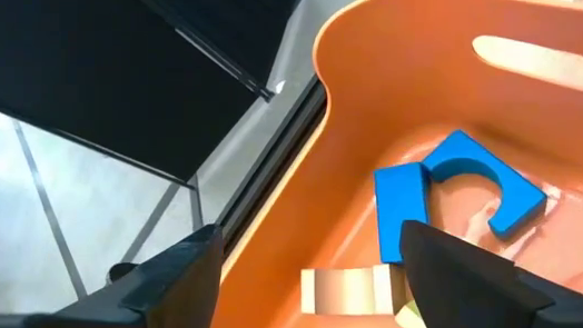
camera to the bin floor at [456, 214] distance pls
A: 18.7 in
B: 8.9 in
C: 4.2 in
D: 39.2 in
B
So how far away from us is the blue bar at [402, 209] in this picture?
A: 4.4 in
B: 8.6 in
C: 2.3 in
B
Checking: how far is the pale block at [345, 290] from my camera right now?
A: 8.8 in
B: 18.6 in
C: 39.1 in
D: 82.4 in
A
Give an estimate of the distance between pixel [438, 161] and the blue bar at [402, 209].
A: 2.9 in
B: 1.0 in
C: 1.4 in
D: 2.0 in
C
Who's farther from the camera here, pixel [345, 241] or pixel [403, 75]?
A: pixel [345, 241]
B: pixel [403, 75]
A
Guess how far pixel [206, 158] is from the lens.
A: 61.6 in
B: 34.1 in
A
